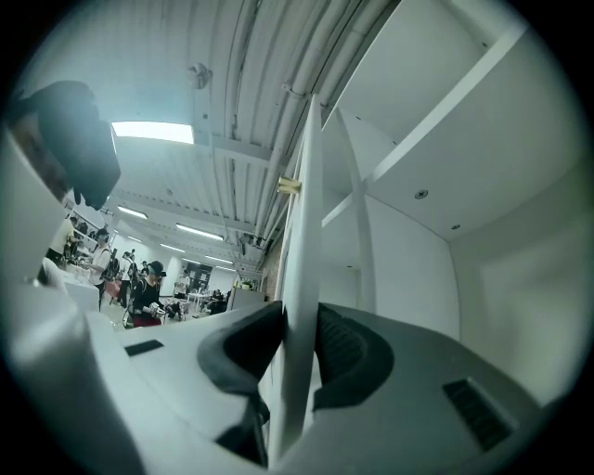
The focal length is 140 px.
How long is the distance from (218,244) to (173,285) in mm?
2141

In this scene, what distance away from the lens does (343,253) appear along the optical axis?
0.309 meters

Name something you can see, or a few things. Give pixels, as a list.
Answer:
- white cabinet (417,269)

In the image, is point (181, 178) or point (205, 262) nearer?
point (181, 178)

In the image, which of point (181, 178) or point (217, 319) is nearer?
point (217, 319)

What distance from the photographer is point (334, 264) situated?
1.269ft

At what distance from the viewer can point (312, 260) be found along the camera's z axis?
10.0cm

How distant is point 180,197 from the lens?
2323 mm

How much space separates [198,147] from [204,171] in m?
0.637

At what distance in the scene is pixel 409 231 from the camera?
0.441 ft

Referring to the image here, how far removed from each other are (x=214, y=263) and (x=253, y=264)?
1.284m

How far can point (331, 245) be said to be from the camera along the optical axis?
27.4 cm

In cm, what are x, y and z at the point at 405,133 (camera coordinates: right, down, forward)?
(30.6, -28.4, 28.1)

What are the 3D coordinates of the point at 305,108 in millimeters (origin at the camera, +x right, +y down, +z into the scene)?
(86, -1094, 969)

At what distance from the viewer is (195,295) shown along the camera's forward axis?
3.736m

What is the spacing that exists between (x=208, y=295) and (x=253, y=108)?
4994 mm

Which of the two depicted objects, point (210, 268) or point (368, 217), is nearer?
point (368, 217)

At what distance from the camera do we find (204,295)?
3911 millimetres
